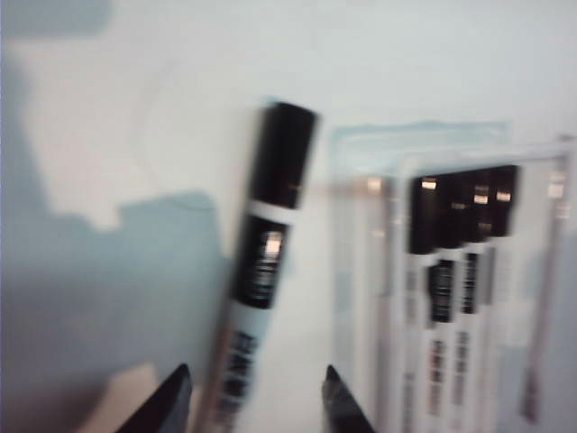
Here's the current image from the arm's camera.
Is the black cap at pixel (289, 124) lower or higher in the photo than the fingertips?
Higher.
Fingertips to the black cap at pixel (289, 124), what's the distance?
2.8 in.
